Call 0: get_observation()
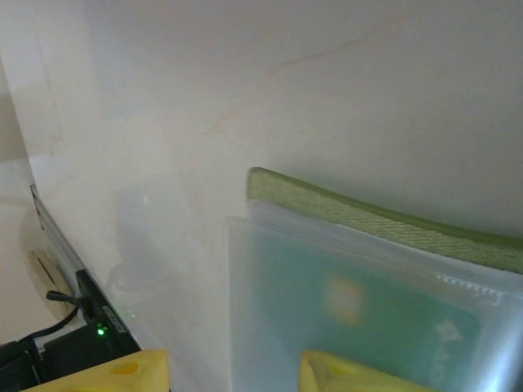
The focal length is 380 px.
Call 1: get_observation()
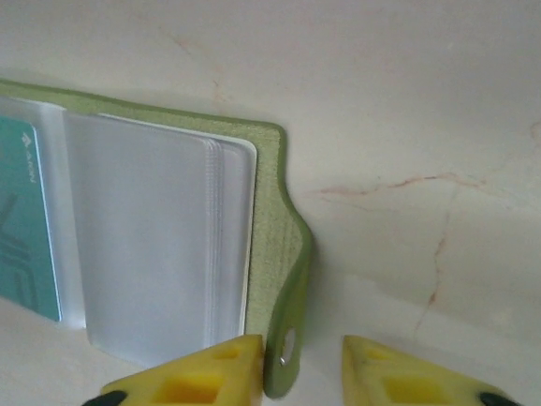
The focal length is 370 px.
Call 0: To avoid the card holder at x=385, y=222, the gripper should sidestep left.
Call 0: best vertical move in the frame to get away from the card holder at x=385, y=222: down
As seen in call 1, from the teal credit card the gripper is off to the right.
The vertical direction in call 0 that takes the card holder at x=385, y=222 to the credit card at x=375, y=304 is down.
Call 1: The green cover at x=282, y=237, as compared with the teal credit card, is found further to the right in the image.
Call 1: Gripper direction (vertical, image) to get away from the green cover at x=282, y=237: down.
